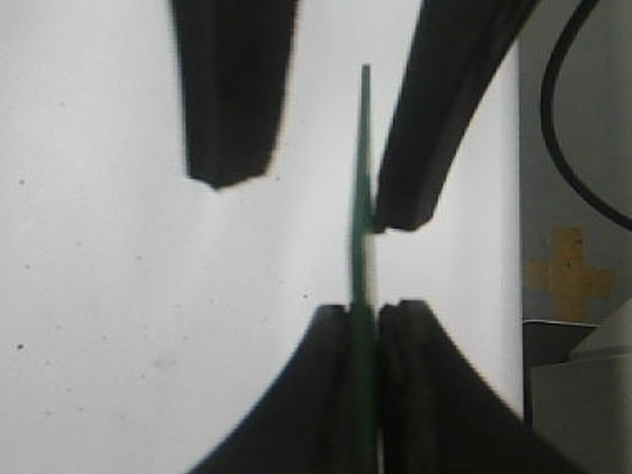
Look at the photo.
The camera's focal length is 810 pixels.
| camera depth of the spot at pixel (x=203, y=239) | 27.1 cm |
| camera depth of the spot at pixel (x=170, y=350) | 25.7 cm |
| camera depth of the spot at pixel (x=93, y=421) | 24.9 cm |
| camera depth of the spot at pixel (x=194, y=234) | 27.1 cm |
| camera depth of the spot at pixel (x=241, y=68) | 11.8 cm |
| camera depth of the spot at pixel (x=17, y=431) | 24.7 cm |
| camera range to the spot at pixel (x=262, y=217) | 27.4 cm |
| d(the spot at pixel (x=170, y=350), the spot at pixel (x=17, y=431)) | 4.7 cm |
